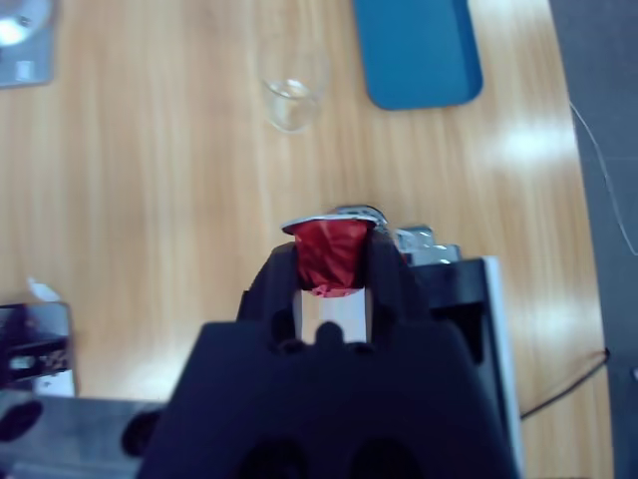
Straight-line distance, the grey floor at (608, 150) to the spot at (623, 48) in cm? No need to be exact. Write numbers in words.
sixty-two centimetres
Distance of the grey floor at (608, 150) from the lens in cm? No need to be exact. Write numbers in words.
one hundred thirty-seven centimetres
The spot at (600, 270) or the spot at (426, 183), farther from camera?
the spot at (600, 270)
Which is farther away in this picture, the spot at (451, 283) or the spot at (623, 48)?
the spot at (623, 48)
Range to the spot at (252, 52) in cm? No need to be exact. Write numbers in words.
thirty-eight centimetres
